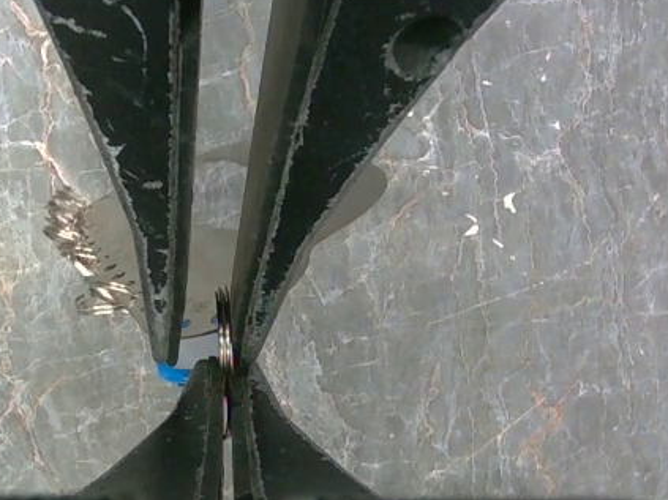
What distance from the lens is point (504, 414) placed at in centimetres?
41.1

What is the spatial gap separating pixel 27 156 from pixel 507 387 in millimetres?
289

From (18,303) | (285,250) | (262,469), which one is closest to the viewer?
(262,469)

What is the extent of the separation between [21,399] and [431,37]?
30.2 cm

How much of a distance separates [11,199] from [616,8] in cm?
31.7

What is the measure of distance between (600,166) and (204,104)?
220mm

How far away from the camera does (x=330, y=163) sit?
0.097 meters

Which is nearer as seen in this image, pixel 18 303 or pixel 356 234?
pixel 18 303

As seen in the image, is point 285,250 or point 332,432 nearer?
point 285,250

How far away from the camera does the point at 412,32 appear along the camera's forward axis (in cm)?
8.1

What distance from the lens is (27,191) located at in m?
0.299

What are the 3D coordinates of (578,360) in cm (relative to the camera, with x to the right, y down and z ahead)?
(14.1, 6.6, 42.0)

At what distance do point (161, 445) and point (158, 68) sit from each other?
0.051m

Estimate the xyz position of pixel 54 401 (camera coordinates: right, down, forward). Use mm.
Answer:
(-139, 75, 320)

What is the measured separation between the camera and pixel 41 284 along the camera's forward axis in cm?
30.8

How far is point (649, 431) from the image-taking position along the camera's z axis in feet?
1.473

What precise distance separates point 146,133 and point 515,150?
31.4 centimetres

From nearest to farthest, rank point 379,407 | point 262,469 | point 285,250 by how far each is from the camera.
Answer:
1. point 262,469
2. point 285,250
3. point 379,407

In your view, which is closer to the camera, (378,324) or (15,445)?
(15,445)

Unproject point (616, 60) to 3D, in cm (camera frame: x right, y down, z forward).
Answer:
(14.5, -9.8, 38.7)

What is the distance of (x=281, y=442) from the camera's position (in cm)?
9.6

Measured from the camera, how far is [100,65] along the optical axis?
0.264 feet

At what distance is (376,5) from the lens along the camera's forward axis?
76 millimetres
